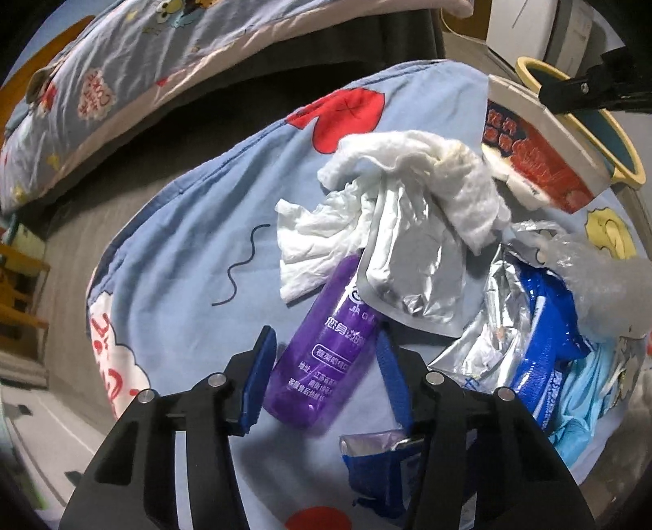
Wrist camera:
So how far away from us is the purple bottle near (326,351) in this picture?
The purple bottle near (326,351) sits about 10.3cm away.
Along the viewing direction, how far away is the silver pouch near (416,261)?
Maybe 10.8cm.
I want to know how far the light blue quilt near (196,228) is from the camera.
Estimated at 15.5cm.
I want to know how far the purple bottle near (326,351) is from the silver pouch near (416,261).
Straight line: 5.6cm.
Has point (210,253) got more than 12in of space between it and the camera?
no
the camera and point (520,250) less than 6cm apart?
no
